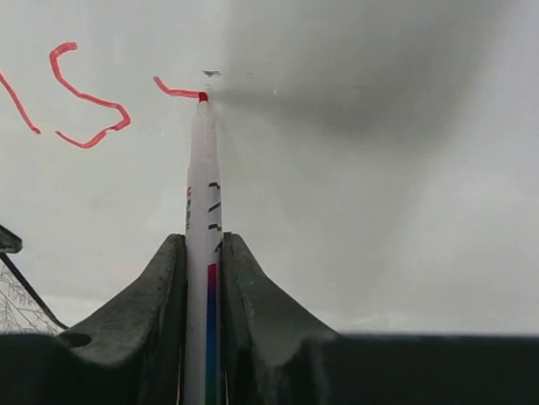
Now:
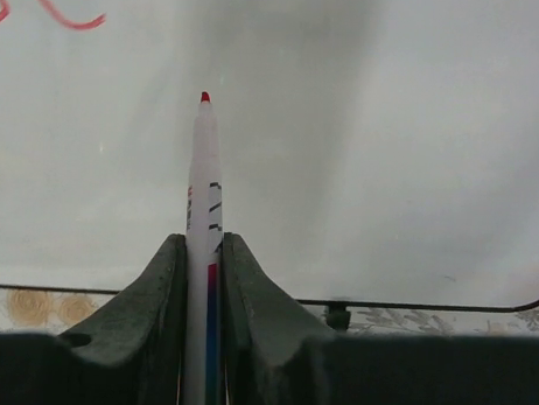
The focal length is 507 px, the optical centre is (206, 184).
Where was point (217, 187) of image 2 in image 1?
moved
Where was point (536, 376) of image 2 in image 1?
on the gripper
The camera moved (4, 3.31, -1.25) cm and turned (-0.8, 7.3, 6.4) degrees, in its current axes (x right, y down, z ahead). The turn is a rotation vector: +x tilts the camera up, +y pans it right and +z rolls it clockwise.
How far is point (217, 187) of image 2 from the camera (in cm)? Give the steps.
Same point in image 1: it moved, so can't triangulate
Estimated depth ≈ 14.5 cm
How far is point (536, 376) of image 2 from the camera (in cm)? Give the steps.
Same point in image 1: it moves with the camera, so can't triangulate
Estimated depth ≈ 3.2 cm
